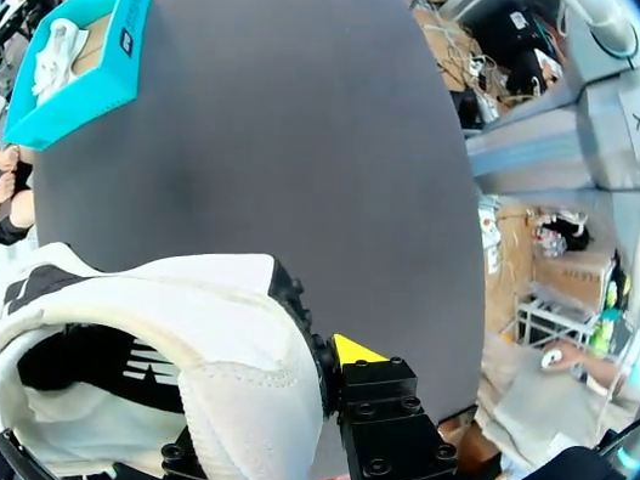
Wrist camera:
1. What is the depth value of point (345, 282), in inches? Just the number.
17.2
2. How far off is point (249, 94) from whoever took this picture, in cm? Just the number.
38.3
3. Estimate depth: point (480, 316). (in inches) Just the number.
20.2
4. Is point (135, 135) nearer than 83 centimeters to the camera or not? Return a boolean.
True
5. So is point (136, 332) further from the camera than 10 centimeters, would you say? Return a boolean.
False
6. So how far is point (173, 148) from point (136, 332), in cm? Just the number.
40.8
